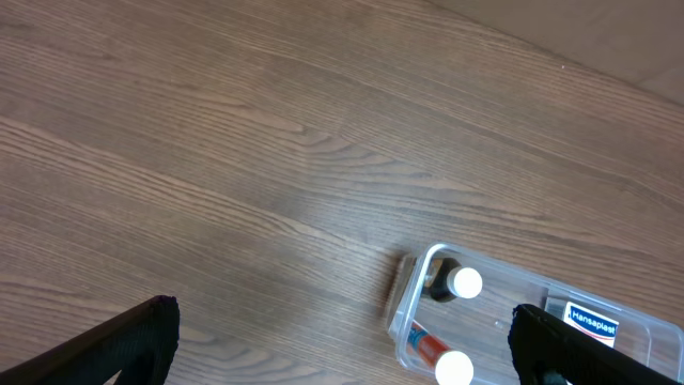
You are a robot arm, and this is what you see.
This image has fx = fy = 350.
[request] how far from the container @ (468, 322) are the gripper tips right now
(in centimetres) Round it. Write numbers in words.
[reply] Forty-two centimetres.
